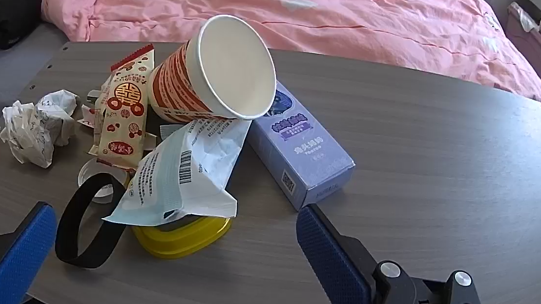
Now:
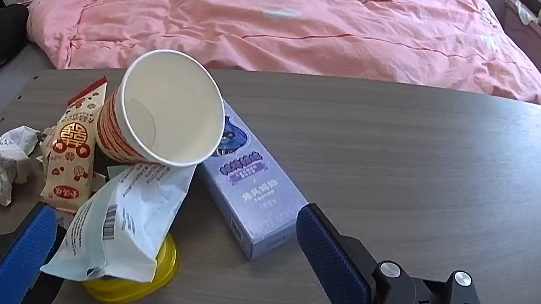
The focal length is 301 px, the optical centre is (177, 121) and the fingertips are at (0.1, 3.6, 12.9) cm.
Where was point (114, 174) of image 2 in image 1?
[170, 131]
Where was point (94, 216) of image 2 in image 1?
[166, 164]
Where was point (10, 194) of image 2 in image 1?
[51, 156]
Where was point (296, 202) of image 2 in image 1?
[341, 156]
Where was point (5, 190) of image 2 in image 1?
[47, 151]
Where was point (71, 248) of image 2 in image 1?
[137, 197]
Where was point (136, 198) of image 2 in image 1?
[200, 149]
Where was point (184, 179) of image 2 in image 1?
[241, 134]
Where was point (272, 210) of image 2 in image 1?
[321, 162]
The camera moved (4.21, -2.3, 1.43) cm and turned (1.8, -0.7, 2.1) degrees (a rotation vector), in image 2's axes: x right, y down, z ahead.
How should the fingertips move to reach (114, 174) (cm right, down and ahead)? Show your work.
Same point in image 1: (170, 131)
Lens distortion: small
Without the rotation = (170, 131) rotated by (-1.8, 0.7, -2.1) degrees = (174, 141)
Parallax in x = 174 − 114 = 60 px
Pixels from centre = 174 − 177 = -3 px
Depth = (focal length × move right − pixels from centre × move ahead) / parallax = (301 × 4.21 − (-3) × 1.43) / 60 = (1267.21 − (-4.29)) / 60 = 1271.5 / 60 = 21.2 cm
Right of the camera ≈ -4.6 cm
Down from the camera ≈ 3.8 cm
Offset = (right, down, depth) − fingertips = (-4.6, 3.8, 21.2) − (0.1, 3.6, 12.9) = (-4.7, 0.2, 8.3) cm
Would closing now pinch that exact spot? no
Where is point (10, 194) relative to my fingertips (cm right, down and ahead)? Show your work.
Same point in image 1: (51, 156)
Lens distortion: too large to triangulate
Estimated depth ≈ 23.1 cm
Right of the camera ≈ -14.8 cm
Down from the camera ≈ 6.5 cm
Offset = (right, down, depth) − fingertips = (-14.8, 6.5, 23.1) − (0.1, 3.6, 12.9) = (-14.9, 2.9, 10.2) cm
Would closing now pinch that exact spot? no
